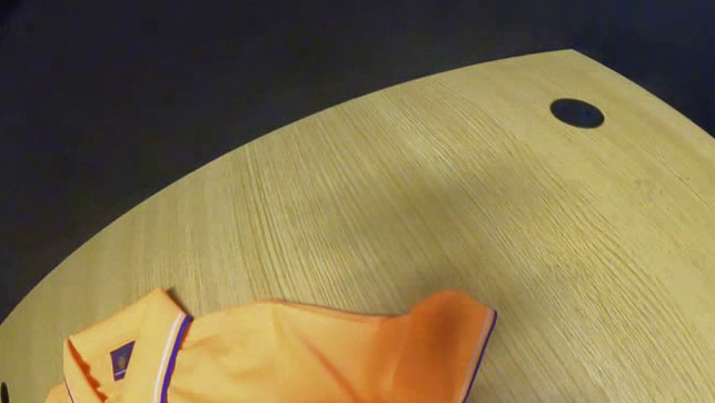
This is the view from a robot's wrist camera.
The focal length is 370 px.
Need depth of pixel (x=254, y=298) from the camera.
21.9 cm
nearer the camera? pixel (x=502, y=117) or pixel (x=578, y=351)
Pixel (x=578, y=351)
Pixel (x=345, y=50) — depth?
31.6 cm
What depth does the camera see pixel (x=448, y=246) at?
20.9 cm
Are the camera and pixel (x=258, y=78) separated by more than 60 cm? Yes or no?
No
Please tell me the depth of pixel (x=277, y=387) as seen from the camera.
17.0 cm
